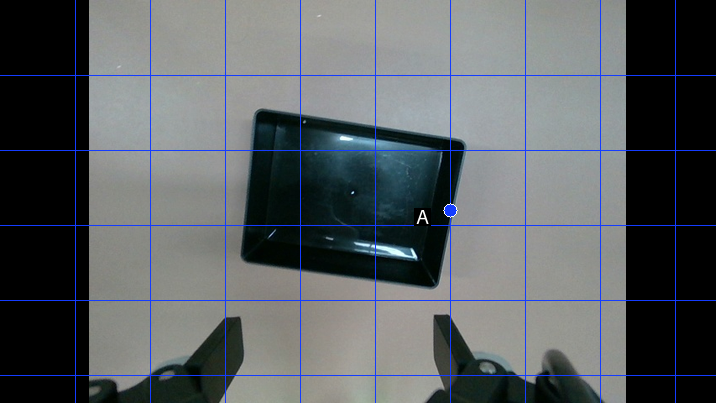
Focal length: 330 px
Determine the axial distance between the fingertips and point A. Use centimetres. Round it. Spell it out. thirty-six centimetres
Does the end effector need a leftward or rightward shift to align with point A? right
